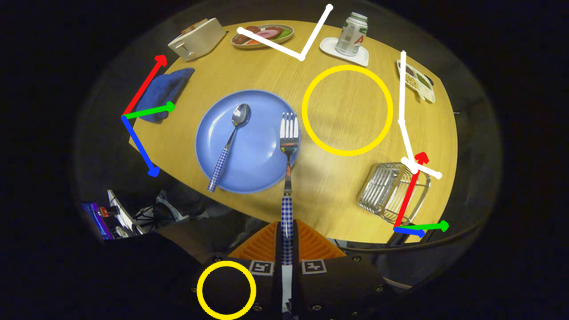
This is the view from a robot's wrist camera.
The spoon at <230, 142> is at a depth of 253 mm.
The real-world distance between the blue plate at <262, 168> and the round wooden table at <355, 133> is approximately 195 mm.
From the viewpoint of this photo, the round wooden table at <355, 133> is 258 mm away.
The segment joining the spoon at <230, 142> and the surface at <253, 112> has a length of 81 mm.
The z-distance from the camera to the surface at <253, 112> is 261 mm.
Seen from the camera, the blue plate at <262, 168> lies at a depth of 258 mm.
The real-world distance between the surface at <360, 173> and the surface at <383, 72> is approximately 336 mm.
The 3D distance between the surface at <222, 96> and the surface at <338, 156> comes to 294 mm.
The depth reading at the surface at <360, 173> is 257 mm.
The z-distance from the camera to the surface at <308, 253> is 81 mm.
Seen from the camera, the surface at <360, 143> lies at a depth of 257 mm.
